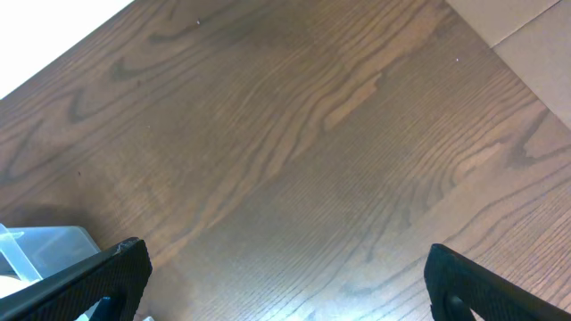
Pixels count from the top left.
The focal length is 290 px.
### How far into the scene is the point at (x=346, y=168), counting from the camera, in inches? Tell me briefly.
Looking through the camera, the point at (x=346, y=168) is about 16.4 inches away.

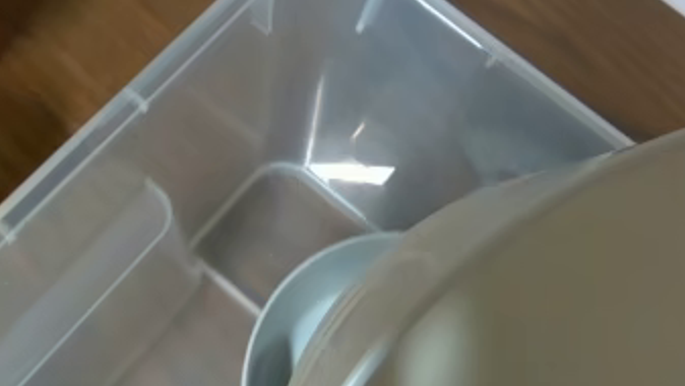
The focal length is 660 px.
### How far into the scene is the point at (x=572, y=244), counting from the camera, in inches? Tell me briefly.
Looking through the camera, the point at (x=572, y=244) is about 4.7 inches away.

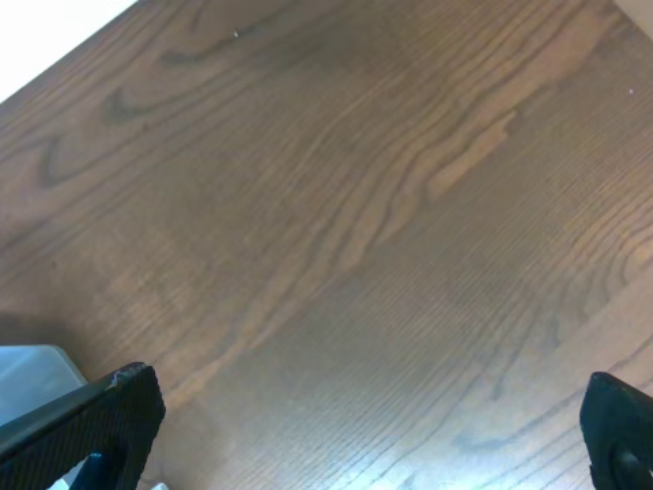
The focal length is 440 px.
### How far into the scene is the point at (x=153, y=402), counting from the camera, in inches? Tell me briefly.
Looking through the camera, the point at (x=153, y=402) is about 4.0 inches away.

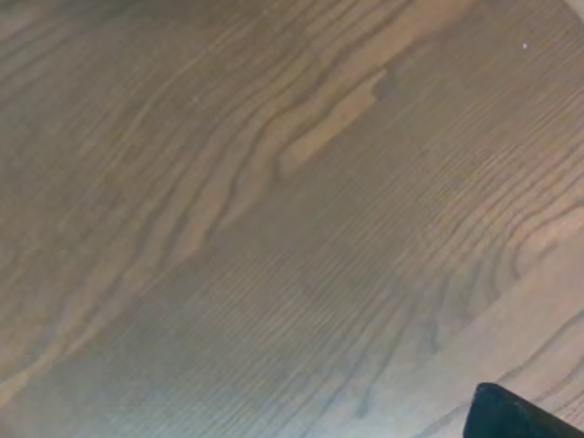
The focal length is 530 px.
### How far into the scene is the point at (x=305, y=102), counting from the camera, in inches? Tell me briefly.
Looking through the camera, the point at (x=305, y=102) is about 17.2 inches away.

